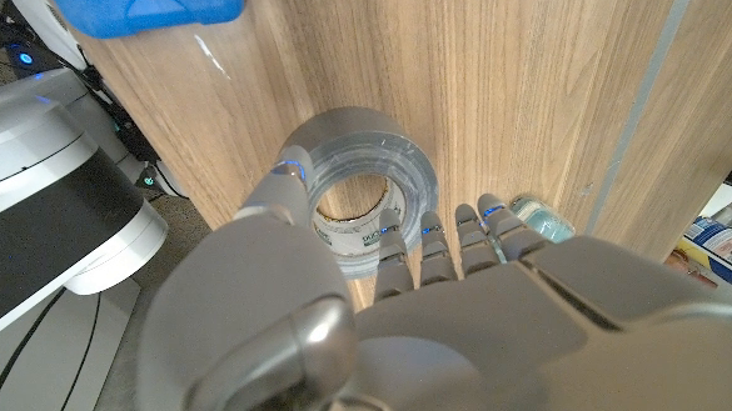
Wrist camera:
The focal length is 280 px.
Q1. Is point x=155, y=85 out past 0.3 meters from the camera? Return a boolean.
A1. false

Q2. How far is point x=188, y=86 from point x=155, y=85 (m)?
A2. 0.018 meters

Q3. How far off is point x=188, y=86 from whoever took this picture (m)?
A3. 0.185 meters

Q4. What is the depth value of point x=539, y=39 (m)?
A4. 0.236 meters

Q5. Tell me the distance from the camera to point x=259, y=40. [m]
A5. 0.183 meters

Q6. Which is farther from the spot the photo was taken from, point x=487, y=16 or point x=128, y=327?
A6. point x=128, y=327

Q7. From the camera, how far is point x=374, y=21 (m)?
A7. 0.196 meters

